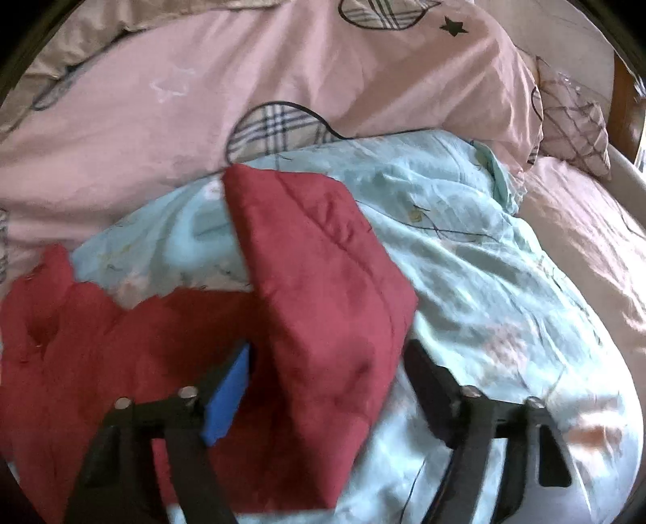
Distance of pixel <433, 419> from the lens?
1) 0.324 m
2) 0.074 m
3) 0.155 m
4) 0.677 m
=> 2)
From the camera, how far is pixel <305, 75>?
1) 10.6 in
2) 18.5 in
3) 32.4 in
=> 1)
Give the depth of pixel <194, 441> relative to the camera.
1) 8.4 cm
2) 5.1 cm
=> 2)
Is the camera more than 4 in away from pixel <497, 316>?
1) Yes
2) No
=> 1)
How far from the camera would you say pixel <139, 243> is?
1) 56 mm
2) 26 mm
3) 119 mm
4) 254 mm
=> 4)
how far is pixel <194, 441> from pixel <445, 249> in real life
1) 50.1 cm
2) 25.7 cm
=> 2)
